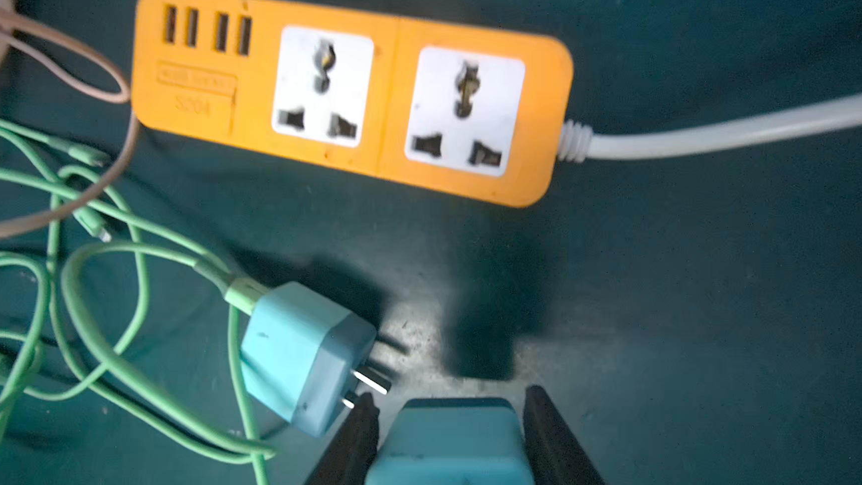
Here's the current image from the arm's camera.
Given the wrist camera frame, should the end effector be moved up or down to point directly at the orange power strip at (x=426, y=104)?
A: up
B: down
A
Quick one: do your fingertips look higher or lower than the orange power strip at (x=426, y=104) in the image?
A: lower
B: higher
A
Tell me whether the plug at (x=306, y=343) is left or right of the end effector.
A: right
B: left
B
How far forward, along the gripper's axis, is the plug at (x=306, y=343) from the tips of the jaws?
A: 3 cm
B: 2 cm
A
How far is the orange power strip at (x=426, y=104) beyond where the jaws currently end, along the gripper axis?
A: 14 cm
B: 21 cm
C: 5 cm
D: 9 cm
C
